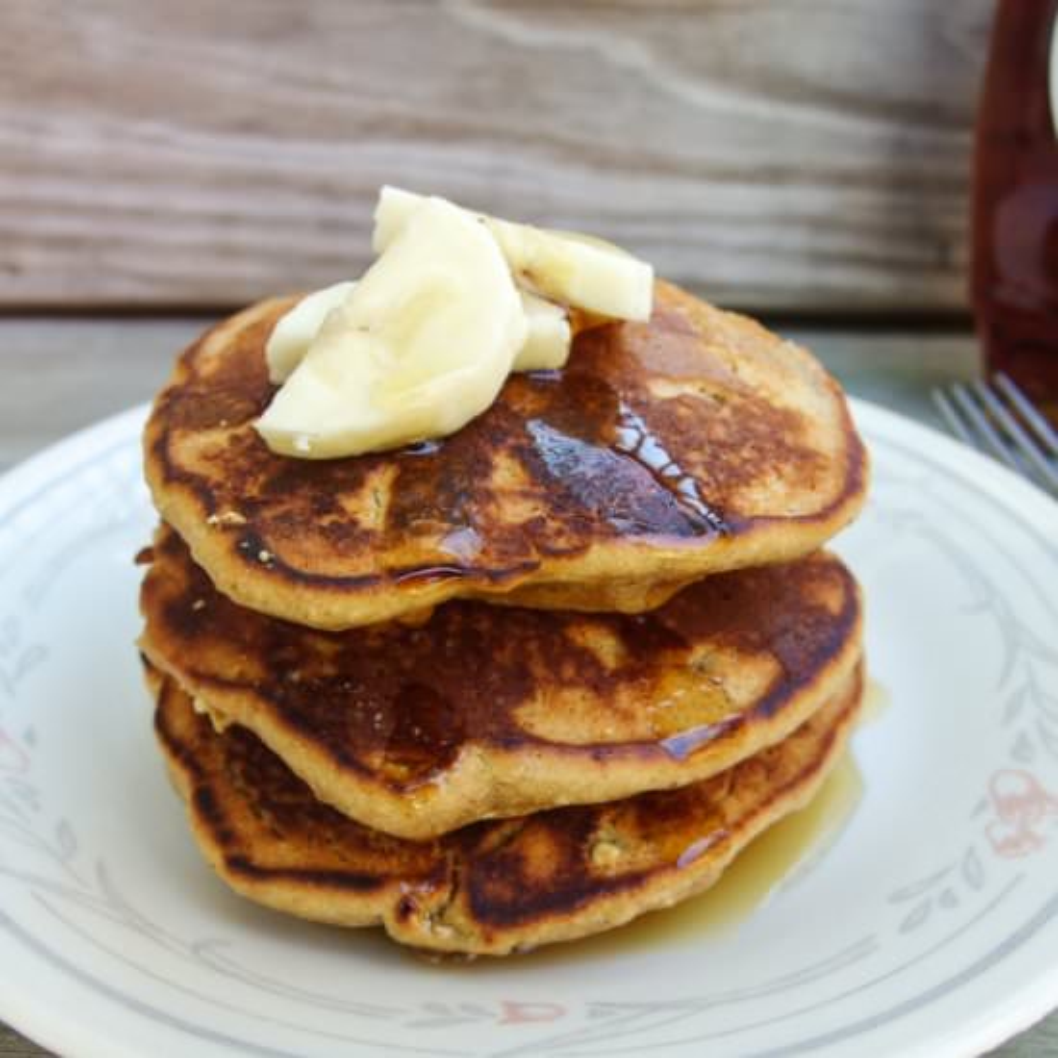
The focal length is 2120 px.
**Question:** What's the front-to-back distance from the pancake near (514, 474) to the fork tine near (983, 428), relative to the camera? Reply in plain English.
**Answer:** 16cm.

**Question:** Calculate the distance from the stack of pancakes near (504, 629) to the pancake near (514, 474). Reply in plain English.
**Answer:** ~2cm

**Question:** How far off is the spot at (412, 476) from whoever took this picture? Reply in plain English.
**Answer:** It's about 29cm away.

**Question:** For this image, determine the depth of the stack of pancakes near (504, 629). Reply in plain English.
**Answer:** It's about 30cm away.

